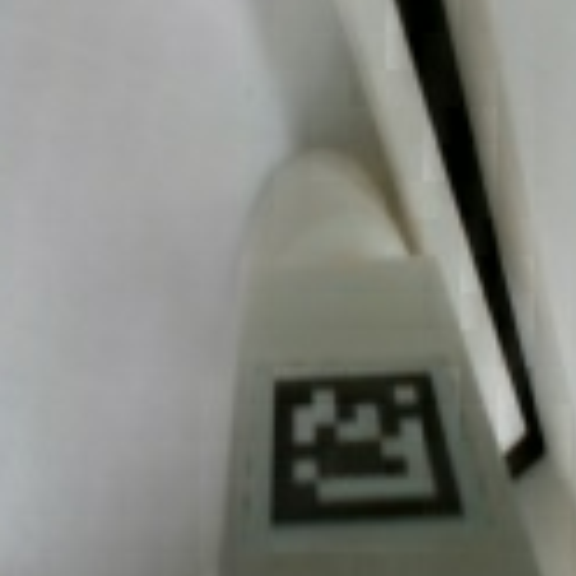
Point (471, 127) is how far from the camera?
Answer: Maybe 14.4 centimetres.
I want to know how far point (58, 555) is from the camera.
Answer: Roughly 15.8 centimetres.
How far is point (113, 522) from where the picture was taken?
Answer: Close to 15.8 centimetres.
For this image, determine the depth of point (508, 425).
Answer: Its depth is about 15.8 centimetres.
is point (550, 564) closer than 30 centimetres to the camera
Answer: Yes
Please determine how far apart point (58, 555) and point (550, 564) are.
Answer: Somewhere around 10.3 centimetres.
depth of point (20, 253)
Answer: Somewhere near 14.4 centimetres.
